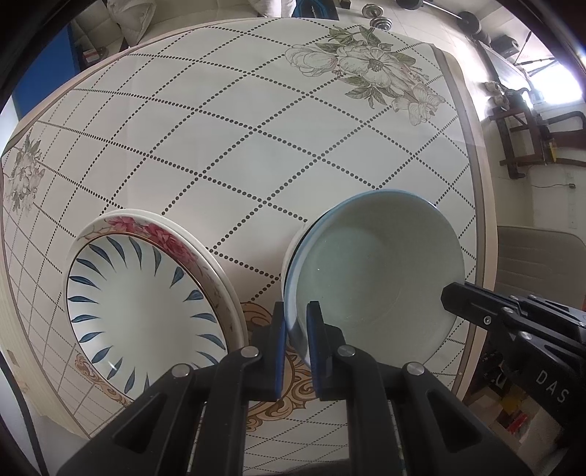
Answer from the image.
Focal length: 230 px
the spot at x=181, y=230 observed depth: 14.8 cm
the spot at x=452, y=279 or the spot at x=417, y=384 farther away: the spot at x=452, y=279
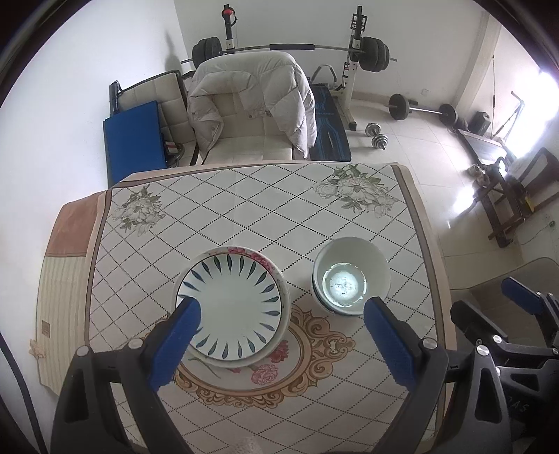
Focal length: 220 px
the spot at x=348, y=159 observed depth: 130.9 cm
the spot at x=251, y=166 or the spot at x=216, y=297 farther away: the spot at x=251, y=166
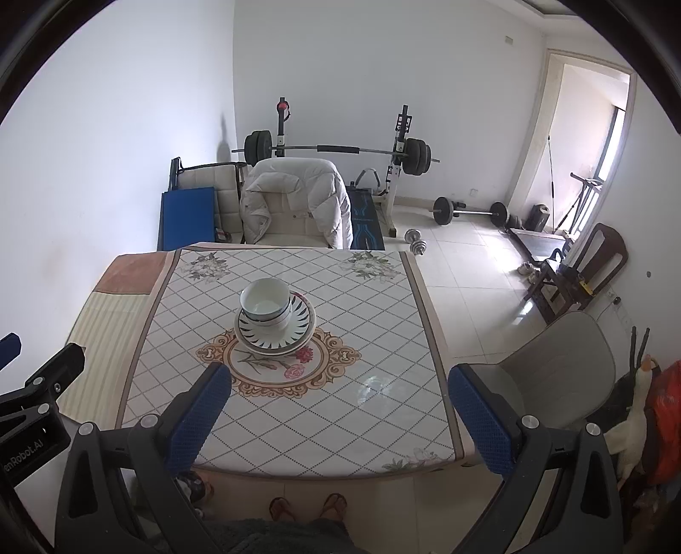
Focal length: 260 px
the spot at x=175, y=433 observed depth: 7.0 cm
